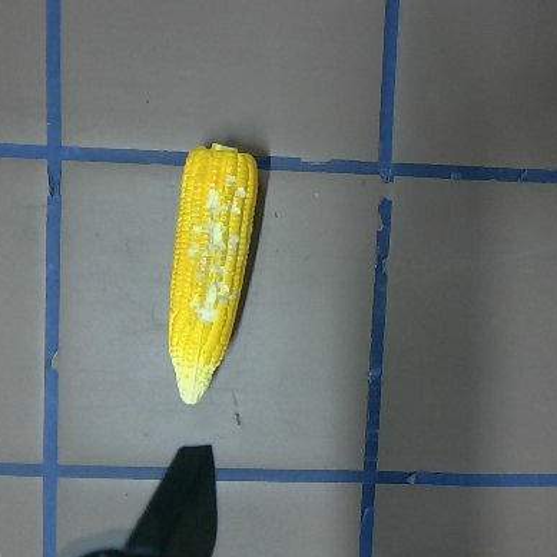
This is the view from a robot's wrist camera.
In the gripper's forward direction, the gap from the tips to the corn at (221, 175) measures 29.1 cm.
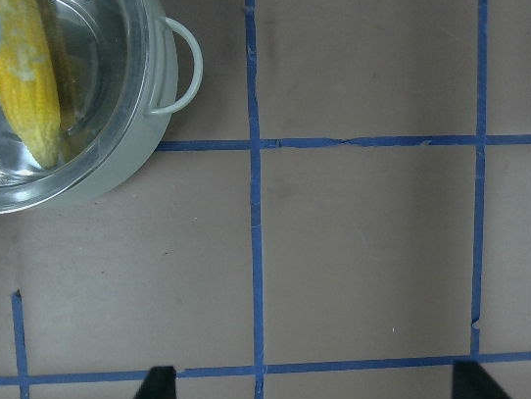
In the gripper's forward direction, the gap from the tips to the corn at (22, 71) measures 20.6 cm.
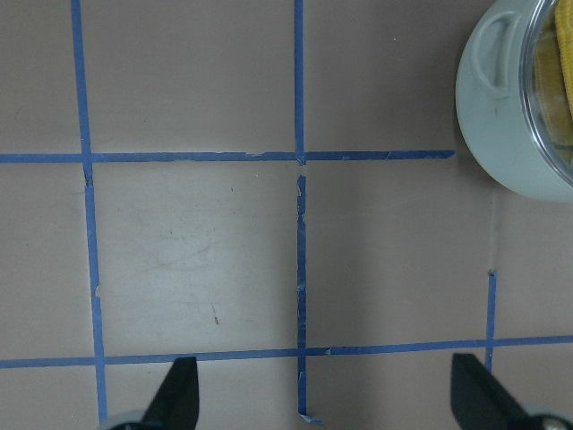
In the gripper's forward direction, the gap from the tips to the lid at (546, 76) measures 29.4 cm.
